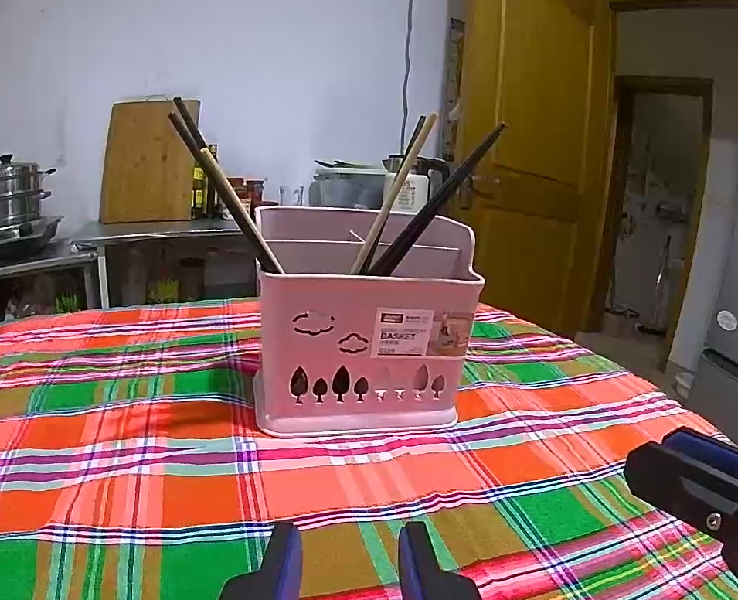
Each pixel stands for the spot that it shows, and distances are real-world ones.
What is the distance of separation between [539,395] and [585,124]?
185.1 centimetres

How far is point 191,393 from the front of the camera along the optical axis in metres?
0.33

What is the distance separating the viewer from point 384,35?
174.2cm

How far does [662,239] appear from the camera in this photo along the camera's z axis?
3.61 meters

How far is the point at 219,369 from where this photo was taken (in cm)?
37.6

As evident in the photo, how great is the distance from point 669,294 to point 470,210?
2855 millimetres

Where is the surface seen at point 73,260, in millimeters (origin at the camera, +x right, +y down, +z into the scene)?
(-750, -141, 1059)

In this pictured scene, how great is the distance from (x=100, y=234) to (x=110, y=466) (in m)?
1.17

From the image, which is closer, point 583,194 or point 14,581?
point 14,581

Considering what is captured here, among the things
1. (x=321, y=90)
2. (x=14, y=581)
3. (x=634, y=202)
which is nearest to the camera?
(x=14, y=581)

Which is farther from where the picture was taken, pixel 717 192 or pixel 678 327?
pixel 678 327

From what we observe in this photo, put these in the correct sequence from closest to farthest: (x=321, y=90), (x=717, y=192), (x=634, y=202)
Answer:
(x=321, y=90) → (x=717, y=192) → (x=634, y=202)

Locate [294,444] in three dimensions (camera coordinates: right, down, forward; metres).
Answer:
(-0.048, 0.091, 0.289)

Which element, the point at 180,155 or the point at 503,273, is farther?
the point at 503,273

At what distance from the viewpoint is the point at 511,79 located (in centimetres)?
161.7

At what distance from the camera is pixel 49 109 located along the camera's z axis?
1306 mm

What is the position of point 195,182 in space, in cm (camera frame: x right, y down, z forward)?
(-59.1, -43.4, 156.3)

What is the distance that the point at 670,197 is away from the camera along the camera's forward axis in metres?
3.45

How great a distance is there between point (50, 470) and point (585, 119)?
2154 mm

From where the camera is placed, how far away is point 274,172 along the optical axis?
1.72 meters

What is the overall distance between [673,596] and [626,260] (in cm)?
386.4

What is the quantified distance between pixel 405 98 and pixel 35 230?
144.1cm

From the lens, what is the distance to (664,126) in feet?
9.75
